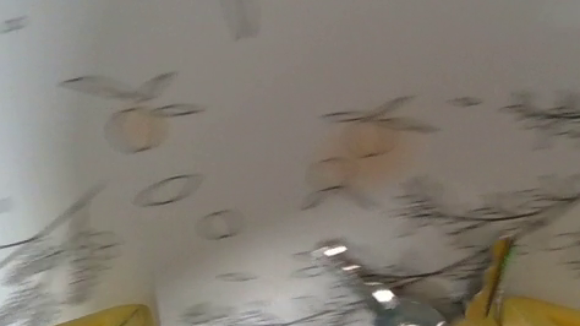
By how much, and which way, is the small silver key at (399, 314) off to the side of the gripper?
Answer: 0.6 inches to the right or so.
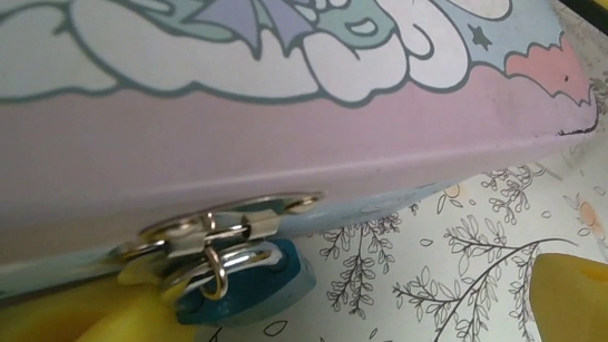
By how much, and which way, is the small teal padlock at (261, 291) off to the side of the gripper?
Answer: 0.8 inches to the left or so.
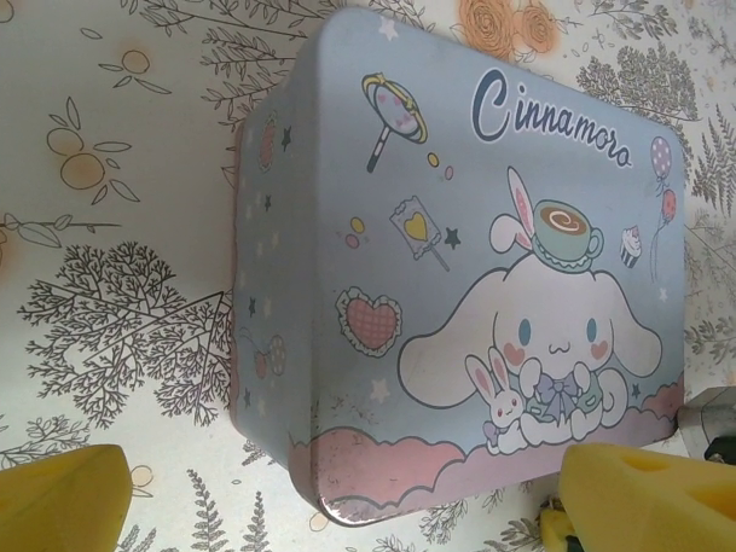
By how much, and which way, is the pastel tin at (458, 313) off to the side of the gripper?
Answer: 1.1 inches to the right or so.
